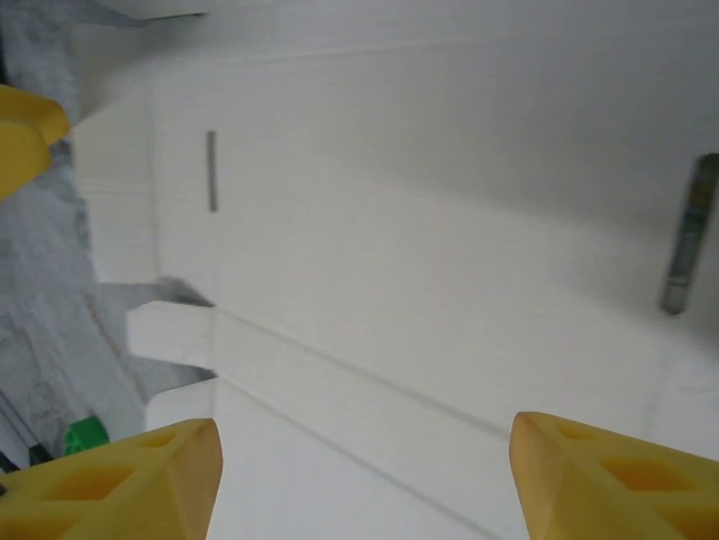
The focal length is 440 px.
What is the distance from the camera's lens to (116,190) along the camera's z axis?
288mm

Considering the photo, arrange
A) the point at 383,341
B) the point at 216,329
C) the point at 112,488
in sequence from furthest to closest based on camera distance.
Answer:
the point at 216,329 → the point at 383,341 → the point at 112,488

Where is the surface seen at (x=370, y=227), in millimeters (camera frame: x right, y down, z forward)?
(3, -16, 167)

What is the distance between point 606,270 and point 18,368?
60.7cm

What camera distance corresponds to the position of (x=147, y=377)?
300mm

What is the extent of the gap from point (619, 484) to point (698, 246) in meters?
0.073

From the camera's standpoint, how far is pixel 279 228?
19.7 cm

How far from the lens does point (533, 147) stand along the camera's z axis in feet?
0.416

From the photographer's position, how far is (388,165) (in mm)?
158

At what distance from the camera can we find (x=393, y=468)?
0.177 m

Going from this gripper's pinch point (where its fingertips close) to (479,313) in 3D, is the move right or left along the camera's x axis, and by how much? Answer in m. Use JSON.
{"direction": "right", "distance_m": 0.038}

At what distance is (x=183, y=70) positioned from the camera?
224 mm

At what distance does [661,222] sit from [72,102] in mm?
361

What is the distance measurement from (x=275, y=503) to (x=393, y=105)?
20.5cm

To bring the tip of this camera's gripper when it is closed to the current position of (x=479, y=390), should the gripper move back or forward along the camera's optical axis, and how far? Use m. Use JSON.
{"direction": "forward", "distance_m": 0.056}

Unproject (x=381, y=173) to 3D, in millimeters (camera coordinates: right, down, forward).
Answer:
(7, -35, 160)

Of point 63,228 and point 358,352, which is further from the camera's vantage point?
point 63,228

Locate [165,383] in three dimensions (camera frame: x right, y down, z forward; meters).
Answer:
(-0.128, 0.074, 0.286)

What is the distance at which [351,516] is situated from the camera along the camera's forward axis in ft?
0.646

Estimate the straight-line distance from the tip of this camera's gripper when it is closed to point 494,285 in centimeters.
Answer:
7.0

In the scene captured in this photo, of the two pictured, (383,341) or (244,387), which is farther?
(244,387)

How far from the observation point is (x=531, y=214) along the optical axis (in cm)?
13.0

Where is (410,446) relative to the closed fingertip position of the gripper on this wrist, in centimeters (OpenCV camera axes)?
(1.8, 3.3, 7.7)

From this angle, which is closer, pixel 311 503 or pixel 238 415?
pixel 311 503

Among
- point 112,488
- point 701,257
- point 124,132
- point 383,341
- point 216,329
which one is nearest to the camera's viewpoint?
point 112,488

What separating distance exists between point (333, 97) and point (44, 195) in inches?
12.86

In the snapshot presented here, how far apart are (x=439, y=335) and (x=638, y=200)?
0.074 meters
